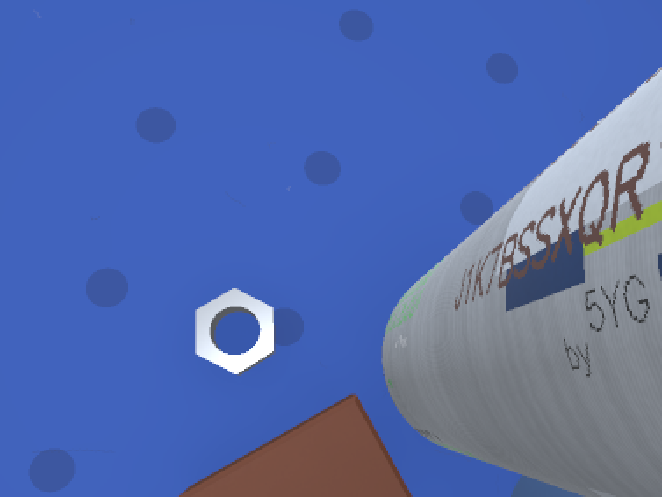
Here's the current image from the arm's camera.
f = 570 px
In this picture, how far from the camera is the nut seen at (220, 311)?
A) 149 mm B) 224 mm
A)

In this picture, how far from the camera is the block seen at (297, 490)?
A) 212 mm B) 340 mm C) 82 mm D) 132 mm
D)

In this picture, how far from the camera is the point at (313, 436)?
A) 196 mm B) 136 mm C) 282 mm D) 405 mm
B)

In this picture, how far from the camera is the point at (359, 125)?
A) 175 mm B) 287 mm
A)

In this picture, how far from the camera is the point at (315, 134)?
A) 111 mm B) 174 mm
B)

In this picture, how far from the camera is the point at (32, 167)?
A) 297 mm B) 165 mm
B)

